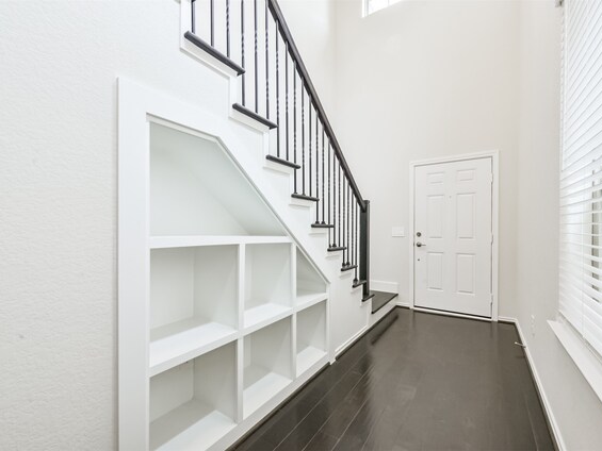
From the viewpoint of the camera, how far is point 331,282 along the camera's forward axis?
2.23 meters

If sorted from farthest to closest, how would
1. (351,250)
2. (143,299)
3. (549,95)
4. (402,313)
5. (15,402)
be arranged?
(402,313), (351,250), (549,95), (143,299), (15,402)

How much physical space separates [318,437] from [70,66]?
1.86m

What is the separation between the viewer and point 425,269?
3.58m

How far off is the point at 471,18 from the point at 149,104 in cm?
402

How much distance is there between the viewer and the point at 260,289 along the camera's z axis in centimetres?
200

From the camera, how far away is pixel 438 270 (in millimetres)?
3501

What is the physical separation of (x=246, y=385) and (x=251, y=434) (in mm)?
292

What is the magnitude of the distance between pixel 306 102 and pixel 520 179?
8.89ft

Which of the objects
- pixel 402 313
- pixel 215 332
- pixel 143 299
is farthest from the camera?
pixel 402 313

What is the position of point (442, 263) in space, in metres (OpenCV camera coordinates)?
(1.78, 0.48, 3.48)

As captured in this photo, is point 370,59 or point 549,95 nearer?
point 549,95

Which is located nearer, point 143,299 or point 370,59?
point 143,299

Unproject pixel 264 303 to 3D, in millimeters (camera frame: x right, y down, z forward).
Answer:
(-244, 533, 1910)

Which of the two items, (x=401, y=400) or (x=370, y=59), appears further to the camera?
(x=370, y=59)

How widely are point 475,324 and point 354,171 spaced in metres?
2.48

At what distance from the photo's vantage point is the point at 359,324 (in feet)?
8.91

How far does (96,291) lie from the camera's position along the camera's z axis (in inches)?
36.8

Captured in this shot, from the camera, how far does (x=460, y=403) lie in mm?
1695

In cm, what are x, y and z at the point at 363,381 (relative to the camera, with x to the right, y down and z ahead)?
(44, 110, 196)

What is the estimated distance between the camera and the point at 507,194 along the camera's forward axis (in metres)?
3.12

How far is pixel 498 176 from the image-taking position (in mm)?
3156

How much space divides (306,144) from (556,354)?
308 cm
